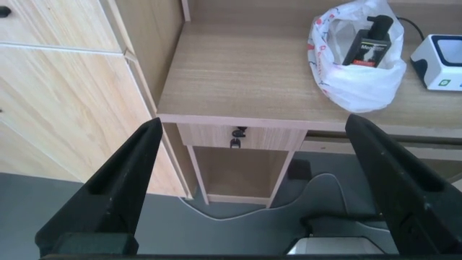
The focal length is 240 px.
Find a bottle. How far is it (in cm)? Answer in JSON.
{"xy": [371, 45], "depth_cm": 46.0}
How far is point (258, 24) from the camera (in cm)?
64.3
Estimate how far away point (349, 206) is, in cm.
107.0
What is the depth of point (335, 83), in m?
0.441
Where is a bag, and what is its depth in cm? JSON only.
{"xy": [359, 87], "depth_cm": 42.8}
